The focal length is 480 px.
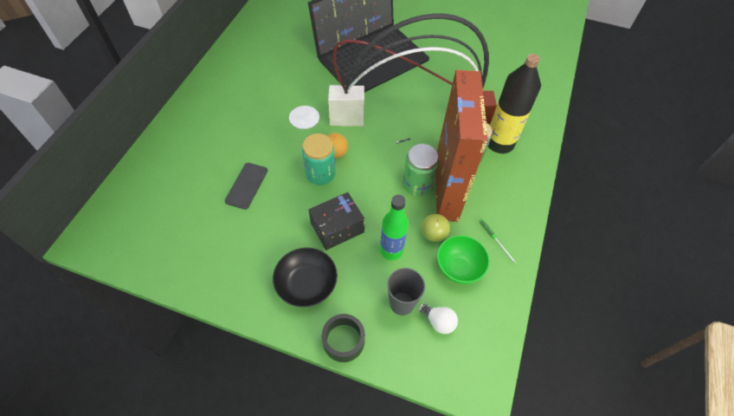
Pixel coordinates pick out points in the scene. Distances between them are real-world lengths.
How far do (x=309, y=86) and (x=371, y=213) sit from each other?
1.660ft

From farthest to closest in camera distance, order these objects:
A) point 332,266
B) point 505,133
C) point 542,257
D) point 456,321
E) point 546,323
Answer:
point 542,257
point 546,323
point 505,133
point 332,266
point 456,321

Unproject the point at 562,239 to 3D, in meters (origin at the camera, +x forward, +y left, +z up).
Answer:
(2.265, -0.916, -0.148)

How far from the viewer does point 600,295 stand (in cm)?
212.2

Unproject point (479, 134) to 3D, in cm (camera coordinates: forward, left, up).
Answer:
(99.5, -23.3, 15.1)

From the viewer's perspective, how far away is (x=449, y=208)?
3.994 ft

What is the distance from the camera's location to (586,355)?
198.0cm

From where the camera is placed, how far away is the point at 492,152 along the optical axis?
4.591ft

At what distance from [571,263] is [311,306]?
4.932ft

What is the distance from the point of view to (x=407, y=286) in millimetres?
1133

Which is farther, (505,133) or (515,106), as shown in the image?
(505,133)

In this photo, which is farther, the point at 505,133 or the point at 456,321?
the point at 505,133

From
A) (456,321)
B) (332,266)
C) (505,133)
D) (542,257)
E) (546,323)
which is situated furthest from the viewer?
(542,257)

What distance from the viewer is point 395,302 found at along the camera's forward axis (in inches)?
41.31

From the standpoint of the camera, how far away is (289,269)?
117.9 centimetres

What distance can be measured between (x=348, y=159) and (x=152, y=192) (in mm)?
538

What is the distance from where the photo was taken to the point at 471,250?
1.208 meters

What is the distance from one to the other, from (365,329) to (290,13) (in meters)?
1.170

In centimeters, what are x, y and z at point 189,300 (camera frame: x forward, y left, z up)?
(114.3, 42.1, -21.8)

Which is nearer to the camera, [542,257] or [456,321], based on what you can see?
[456,321]

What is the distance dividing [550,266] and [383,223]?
1.368m

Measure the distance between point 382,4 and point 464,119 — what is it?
2.514 feet

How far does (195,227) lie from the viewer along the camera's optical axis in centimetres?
124.7
